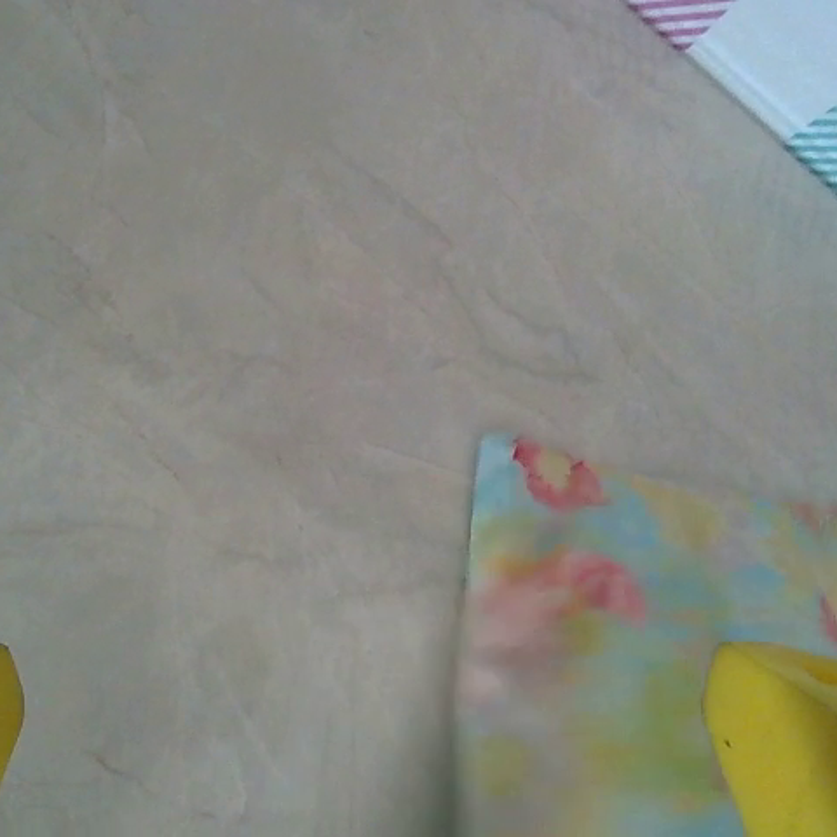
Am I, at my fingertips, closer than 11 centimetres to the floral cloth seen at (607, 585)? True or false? false
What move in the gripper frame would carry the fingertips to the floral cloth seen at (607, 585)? 11.1 centimetres right, then 12.5 centimetres down, then 17.1 centimetres forward
